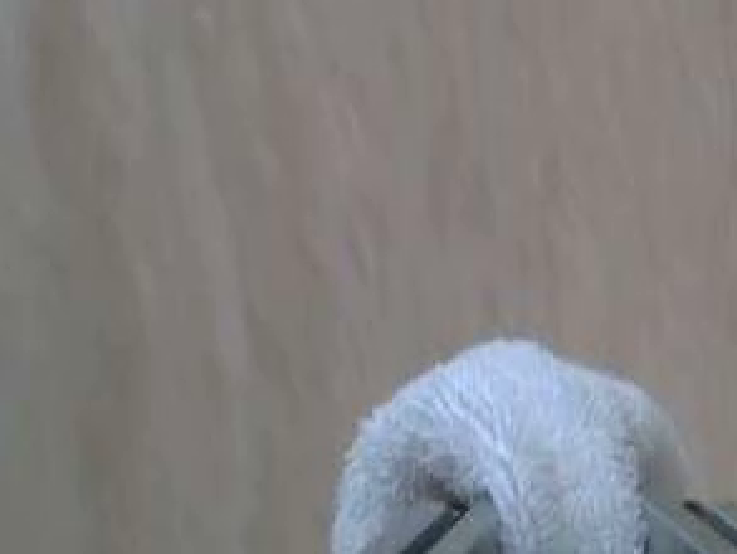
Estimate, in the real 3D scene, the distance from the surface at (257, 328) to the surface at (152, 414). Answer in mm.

Close to 41 mm.

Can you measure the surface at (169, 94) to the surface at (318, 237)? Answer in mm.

Around 59 mm.

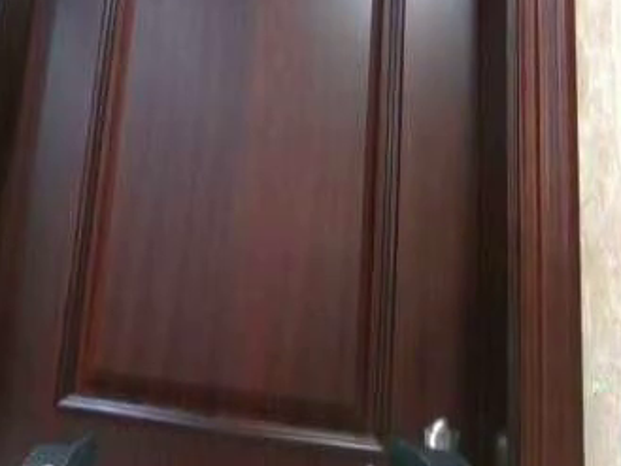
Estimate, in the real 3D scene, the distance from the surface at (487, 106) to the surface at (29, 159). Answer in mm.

Close to 638 mm.

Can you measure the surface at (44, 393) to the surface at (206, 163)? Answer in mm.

Around 323 mm.

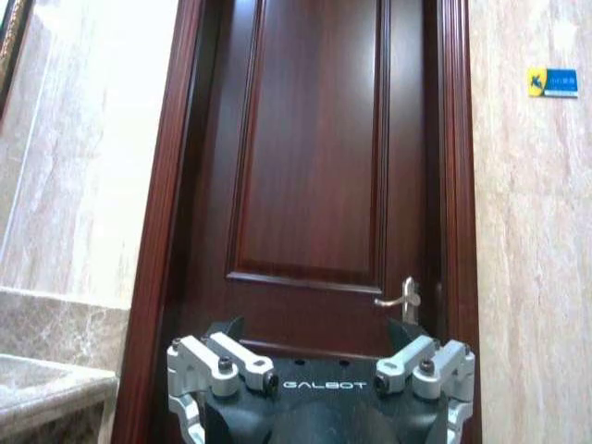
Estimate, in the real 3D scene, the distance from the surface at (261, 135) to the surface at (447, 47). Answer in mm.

Close to 547 mm.

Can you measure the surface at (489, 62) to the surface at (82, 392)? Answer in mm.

Around 1114 mm.

